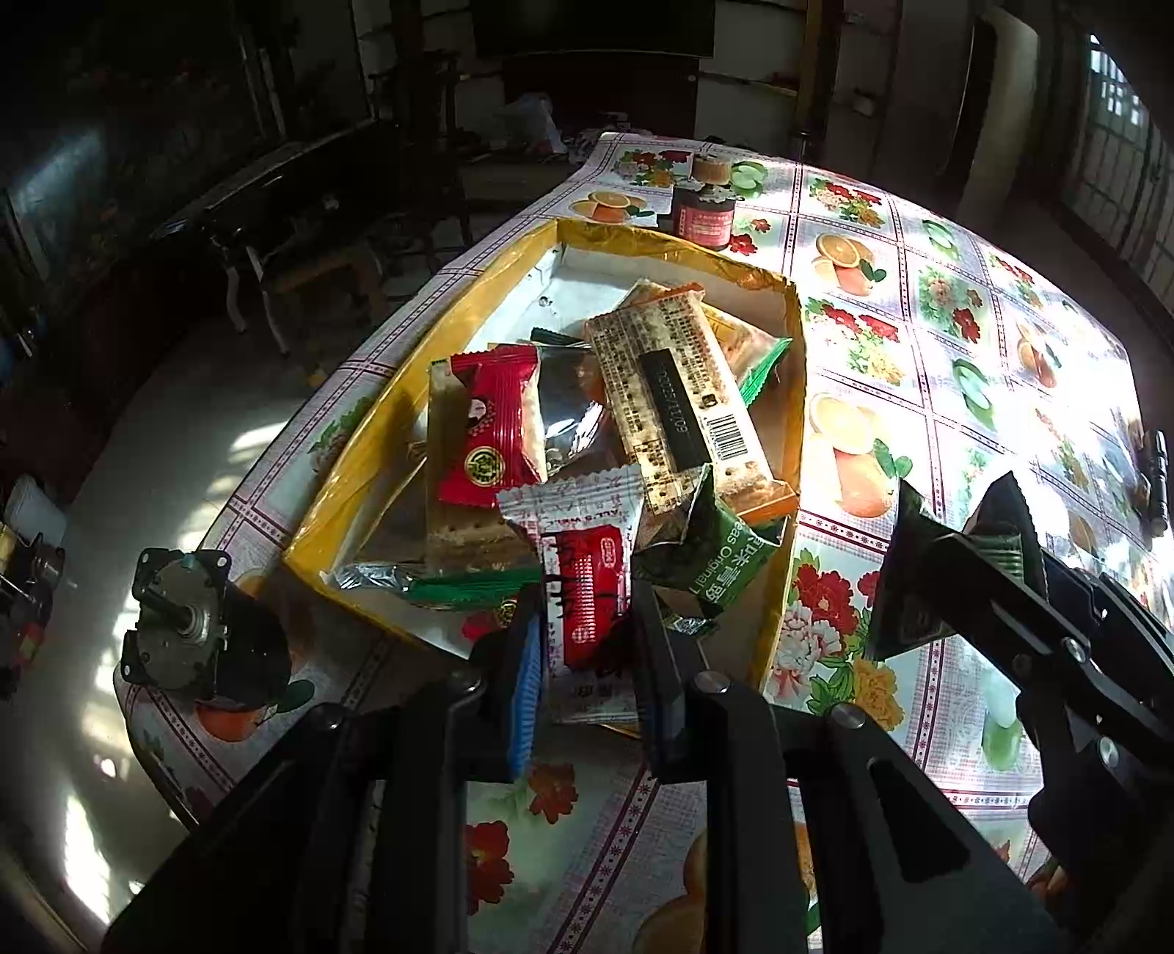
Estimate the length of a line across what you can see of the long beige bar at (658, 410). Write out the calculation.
Real span ≈ 5.6 cm
Edges: (616, 427), (736, 380)
Apparent span = √((736 − 616)² + (427 − 380)²) = 129 px
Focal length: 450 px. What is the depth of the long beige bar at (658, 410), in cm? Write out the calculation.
Depth = focal length × real span / apparent span = 450 × 5.6 / 129 = 19.5 cm
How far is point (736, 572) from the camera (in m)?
0.145
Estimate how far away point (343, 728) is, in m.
0.063
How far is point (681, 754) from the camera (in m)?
0.066
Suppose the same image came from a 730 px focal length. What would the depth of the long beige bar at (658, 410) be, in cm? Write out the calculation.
Depth = focal length × real span / apparent span = 730 × 5.6 / 129 = 31.7 cm
